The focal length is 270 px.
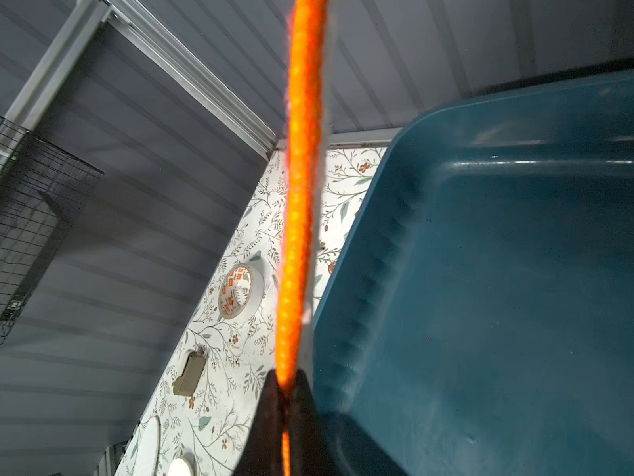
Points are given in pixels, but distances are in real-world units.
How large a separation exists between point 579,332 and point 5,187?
67.2cm

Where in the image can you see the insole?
(298, 206)

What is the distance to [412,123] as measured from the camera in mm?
274

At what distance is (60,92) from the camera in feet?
1.263

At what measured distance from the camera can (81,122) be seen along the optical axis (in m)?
0.410

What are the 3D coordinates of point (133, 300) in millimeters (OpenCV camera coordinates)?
(-381, 121, 516)

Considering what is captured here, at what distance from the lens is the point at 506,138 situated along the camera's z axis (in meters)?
0.249

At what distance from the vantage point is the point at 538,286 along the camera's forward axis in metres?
0.222

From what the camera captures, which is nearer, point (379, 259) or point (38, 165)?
point (379, 259)

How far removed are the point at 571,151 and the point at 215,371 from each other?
1.605 feet

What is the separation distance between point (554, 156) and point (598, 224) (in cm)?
5.8

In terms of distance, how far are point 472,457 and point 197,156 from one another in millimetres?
590

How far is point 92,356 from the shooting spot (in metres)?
0.487

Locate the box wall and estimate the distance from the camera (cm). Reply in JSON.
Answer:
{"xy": [373, 247], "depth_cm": 28.3}

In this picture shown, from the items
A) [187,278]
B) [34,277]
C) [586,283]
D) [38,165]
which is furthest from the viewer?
[187,278]

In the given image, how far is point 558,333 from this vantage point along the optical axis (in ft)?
0.678

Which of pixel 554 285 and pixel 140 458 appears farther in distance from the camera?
pixel 140 458

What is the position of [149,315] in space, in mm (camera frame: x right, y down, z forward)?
(-364, 156, 543)

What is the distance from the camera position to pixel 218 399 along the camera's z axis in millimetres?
392
